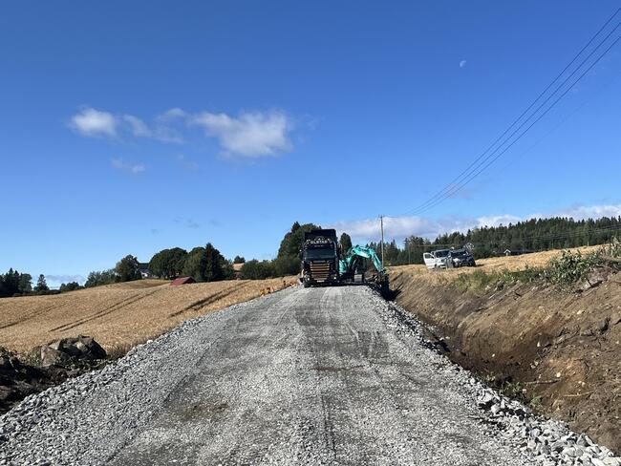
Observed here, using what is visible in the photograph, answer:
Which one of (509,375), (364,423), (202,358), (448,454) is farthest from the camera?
(202,358)

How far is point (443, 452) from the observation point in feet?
21.0

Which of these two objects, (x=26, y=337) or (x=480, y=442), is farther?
(x=26, y=337)

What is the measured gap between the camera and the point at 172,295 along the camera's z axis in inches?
2424

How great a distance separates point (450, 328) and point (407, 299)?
12572 millimetres

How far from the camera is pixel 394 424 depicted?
750 centimetres

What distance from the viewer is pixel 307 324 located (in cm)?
1783

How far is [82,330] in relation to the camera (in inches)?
1385

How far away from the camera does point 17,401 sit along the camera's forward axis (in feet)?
34.6

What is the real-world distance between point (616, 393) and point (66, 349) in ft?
44.9

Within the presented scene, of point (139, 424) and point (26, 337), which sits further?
point (26, 337)

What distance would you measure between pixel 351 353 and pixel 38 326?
43537 millimetres

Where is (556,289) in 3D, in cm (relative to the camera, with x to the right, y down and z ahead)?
(578, 134, 1198)

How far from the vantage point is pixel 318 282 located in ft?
121

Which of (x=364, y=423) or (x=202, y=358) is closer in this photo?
(x=364, y=423)

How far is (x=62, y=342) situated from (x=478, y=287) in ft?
47.4

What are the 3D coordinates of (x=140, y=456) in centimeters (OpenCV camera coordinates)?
(-221, 292, 664)

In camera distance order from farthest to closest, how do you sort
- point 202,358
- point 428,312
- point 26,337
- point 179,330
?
1. point 26,337
2. point 428,312
3. point 179,330
4. point 202,358

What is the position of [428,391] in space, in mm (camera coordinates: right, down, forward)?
(2131, 2872, 9211)

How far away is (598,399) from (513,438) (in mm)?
1488

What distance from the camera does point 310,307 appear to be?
2314cm

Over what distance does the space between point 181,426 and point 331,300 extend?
18389mm

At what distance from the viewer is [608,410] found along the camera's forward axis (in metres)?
6.90
